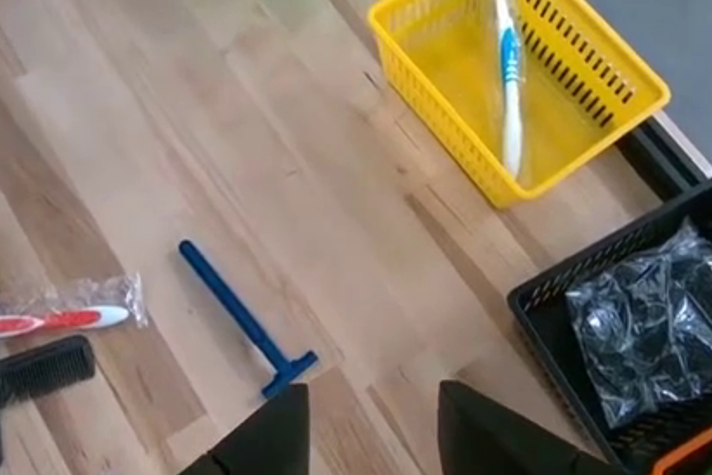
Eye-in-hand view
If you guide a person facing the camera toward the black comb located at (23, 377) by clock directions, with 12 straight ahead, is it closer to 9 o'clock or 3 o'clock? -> 3 o'clock
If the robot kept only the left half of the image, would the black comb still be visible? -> yes
